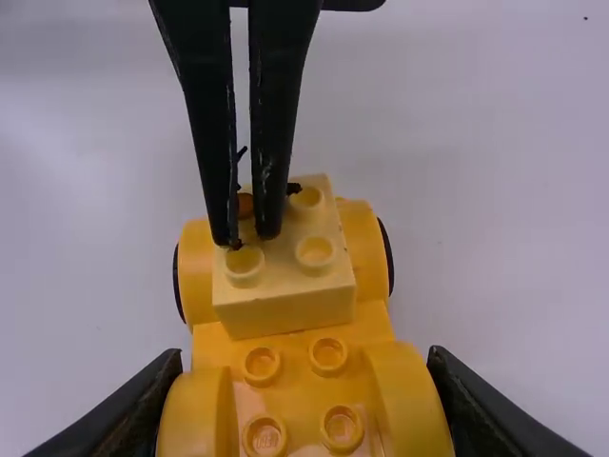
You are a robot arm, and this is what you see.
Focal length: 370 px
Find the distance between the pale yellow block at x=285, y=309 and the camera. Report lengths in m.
0.09 m

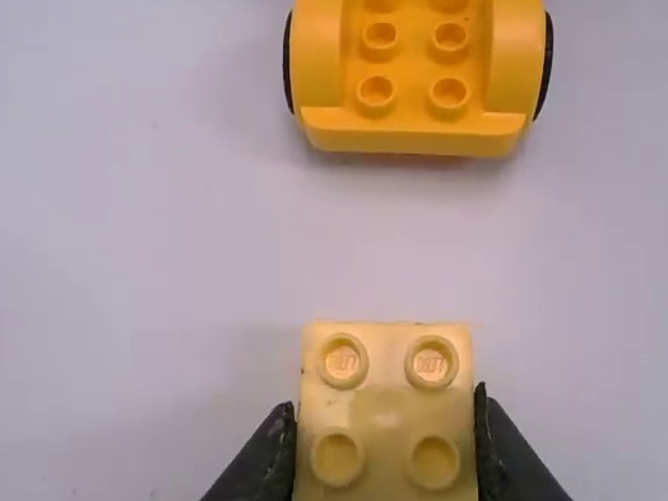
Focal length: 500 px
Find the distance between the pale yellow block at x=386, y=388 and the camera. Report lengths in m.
0.09 m

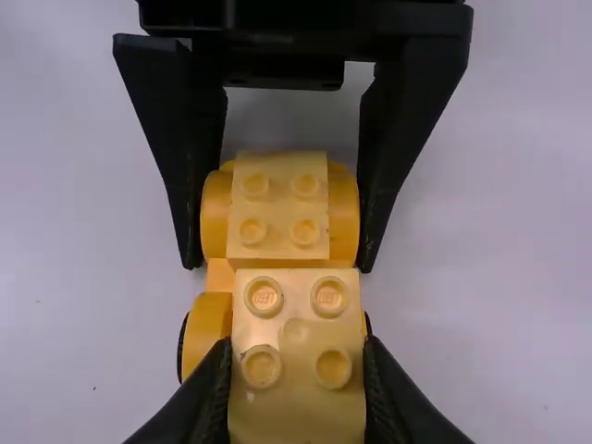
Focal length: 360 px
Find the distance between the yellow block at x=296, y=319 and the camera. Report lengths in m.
0.09 m

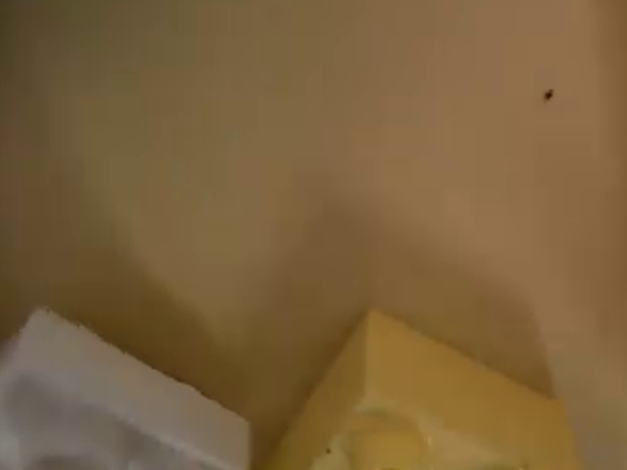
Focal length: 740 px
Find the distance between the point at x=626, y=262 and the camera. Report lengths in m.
0.09 m

